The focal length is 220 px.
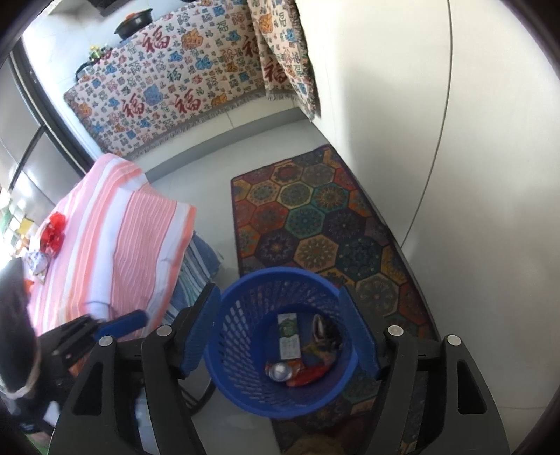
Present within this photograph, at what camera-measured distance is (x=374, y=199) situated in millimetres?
544

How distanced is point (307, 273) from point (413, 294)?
0.362 m

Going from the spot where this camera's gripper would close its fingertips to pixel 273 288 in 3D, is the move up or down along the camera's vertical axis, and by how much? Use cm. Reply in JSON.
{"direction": "down", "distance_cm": 7.8}

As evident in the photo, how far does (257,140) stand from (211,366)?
1.021 metres

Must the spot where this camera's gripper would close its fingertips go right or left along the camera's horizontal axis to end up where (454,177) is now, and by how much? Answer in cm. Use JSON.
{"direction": "right", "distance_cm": 23.1}

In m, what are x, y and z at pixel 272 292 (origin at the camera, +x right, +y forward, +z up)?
(-0.011, 0.425, -0.127)

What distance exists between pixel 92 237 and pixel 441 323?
2.054 feet

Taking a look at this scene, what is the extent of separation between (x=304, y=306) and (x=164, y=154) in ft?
3.351

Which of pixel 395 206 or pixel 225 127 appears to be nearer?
pixel 395 206

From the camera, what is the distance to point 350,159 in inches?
23.88

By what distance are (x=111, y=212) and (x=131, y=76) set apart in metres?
0.834

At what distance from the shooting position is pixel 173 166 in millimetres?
1082

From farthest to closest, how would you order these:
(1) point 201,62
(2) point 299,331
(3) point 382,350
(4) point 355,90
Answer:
1. (1) point 201,62
2. (2) point 299,331
3. (4) point 355,90
4. (3) point 382,350

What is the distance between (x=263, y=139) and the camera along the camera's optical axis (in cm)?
103.8

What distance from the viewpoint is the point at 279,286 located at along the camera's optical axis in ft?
1.334

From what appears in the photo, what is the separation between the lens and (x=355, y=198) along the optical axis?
70.4cm

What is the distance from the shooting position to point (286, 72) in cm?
64.1

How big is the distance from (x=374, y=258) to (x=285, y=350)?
35.2 cm

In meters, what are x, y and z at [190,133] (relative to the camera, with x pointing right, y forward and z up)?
(-0.443, 0.946, 0.482)

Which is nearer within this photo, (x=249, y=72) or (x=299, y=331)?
(x=299, y=331)

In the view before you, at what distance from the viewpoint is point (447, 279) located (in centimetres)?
28.4

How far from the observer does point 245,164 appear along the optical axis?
956mm

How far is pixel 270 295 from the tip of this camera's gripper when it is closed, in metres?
0.319

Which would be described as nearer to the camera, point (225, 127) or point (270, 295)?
point (270, 295)

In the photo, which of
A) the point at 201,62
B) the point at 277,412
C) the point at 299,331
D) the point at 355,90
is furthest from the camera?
the point at 201,62

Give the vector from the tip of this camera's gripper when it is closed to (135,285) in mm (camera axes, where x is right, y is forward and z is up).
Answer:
(-187, 102, -36)

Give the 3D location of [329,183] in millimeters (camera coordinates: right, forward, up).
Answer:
(187, 771, 172)
